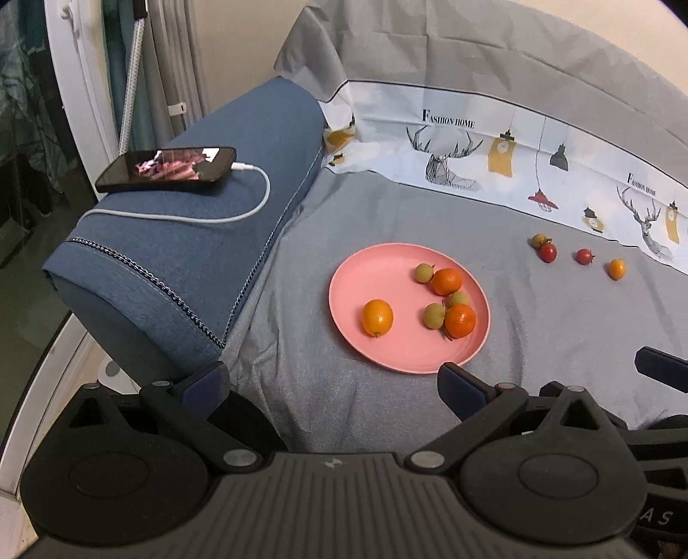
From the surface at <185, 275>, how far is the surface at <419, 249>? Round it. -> 30cm
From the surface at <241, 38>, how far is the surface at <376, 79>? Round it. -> 50cm
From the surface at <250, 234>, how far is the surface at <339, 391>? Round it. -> 20cm
